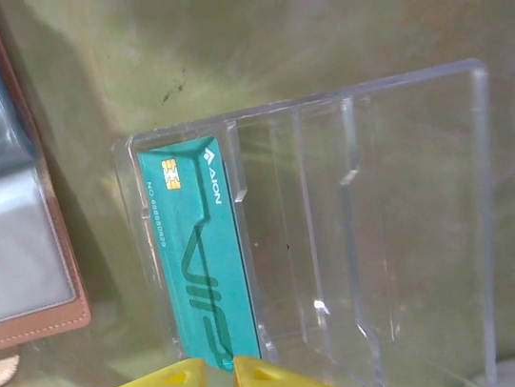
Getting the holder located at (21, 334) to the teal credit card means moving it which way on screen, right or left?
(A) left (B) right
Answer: (B)
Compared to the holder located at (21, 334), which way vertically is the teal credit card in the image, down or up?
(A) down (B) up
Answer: (B)
